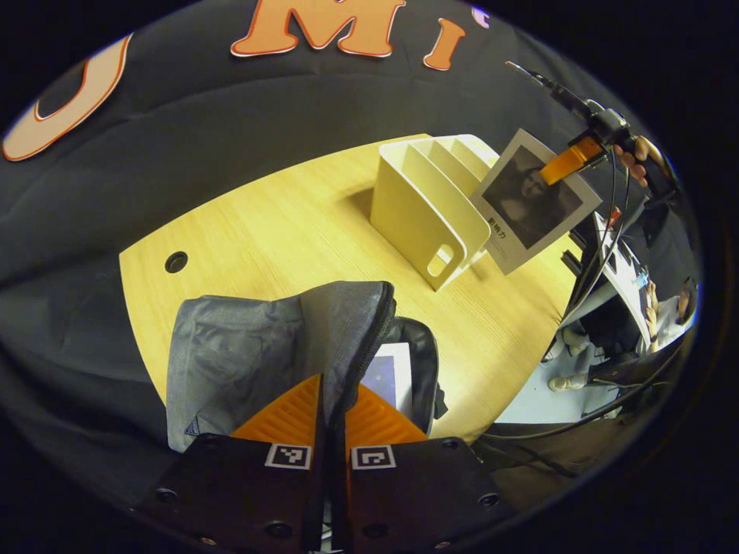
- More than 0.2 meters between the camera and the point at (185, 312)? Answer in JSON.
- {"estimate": true}
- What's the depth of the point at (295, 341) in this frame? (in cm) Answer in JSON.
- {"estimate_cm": 33.6}
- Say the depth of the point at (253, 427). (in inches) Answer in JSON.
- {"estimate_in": 2.9}
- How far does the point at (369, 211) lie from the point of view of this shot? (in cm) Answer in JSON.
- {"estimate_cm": 53.4}
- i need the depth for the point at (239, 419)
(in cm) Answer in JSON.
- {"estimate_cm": 25.4}
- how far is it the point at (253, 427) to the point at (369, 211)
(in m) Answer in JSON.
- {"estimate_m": 0.520}
